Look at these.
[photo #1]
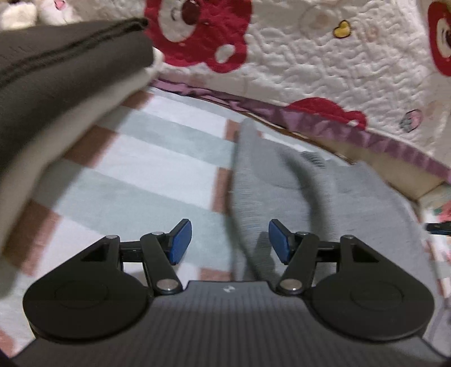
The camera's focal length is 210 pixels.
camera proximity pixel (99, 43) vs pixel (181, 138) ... pixel (99, 43)
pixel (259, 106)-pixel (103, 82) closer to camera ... pixel (103, 82)
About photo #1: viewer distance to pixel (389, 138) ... 0.437 m
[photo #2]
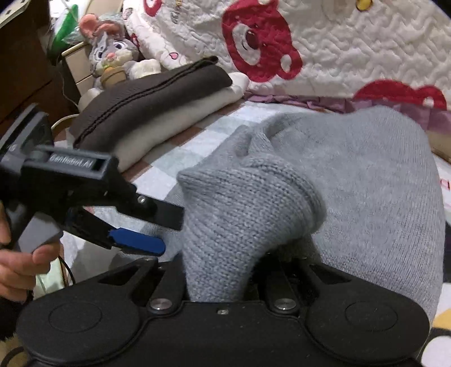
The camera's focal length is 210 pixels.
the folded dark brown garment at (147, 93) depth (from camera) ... 0.331 m
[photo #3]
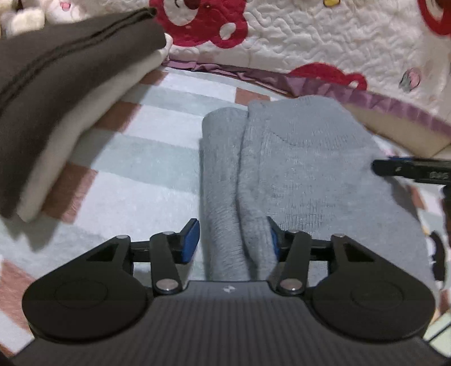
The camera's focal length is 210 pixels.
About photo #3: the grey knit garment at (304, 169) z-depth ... 0.200 m
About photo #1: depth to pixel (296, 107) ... 0.423 m
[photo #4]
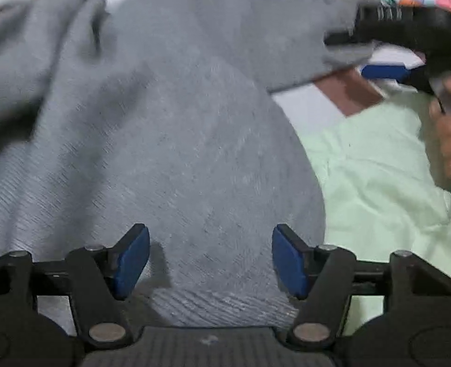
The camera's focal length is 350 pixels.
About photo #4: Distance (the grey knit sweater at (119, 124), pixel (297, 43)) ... 0.207 m
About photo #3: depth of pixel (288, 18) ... 0.297 m
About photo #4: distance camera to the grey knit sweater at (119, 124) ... 0.220 m
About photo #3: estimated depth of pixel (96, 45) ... 0.149 m
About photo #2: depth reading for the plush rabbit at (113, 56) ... 0.550 m
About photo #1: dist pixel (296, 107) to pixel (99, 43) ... 0.391 m
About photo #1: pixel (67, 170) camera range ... 0.158 m
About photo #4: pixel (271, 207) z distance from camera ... 0.214 m
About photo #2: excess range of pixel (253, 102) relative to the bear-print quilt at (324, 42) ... 0.188 m
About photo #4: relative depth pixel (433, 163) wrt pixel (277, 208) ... 0.064 m
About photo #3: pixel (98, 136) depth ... 0.214 m
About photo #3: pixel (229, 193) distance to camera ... 0.162 m
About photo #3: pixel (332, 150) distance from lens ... 0.219 m
